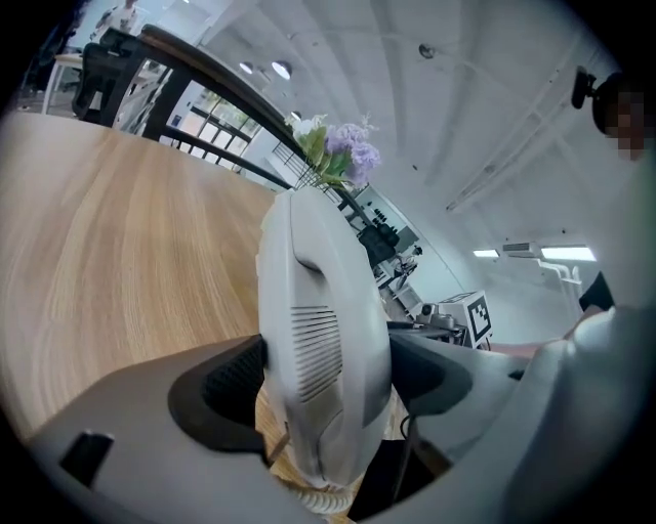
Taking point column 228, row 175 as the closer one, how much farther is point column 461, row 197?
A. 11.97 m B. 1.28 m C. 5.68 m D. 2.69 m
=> D
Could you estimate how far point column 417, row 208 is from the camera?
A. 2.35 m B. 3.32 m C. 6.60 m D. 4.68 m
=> D
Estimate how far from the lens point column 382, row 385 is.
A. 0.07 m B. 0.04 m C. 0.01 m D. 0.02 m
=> A
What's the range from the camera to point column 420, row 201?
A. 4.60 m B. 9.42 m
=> A
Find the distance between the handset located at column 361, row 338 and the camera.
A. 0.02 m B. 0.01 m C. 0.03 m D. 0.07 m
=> D
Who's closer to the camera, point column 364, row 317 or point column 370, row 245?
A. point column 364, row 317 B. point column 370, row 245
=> A
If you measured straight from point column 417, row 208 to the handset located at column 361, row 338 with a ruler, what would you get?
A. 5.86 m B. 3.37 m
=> A
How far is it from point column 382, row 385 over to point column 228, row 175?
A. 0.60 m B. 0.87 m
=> A
